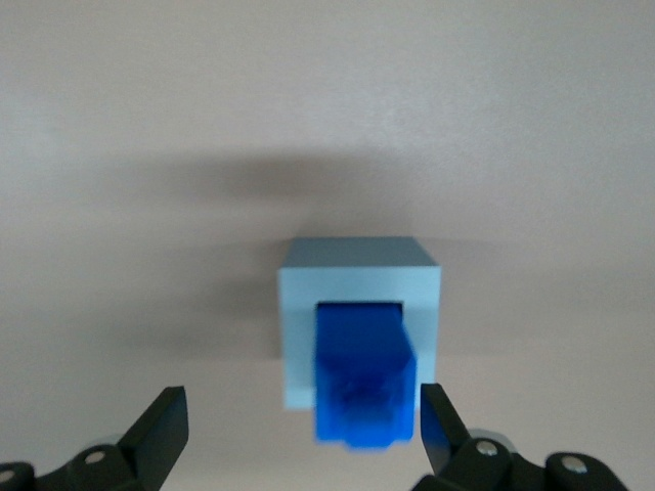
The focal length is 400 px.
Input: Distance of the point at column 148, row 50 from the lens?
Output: 26.4 cm
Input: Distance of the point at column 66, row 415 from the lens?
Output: 32.9 cm
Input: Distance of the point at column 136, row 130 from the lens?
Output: 27.6 cm
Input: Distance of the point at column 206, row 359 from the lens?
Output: 31.8 cm
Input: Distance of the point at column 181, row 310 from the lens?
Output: 30.7 cm
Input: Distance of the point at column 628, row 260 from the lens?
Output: 29.9 cm
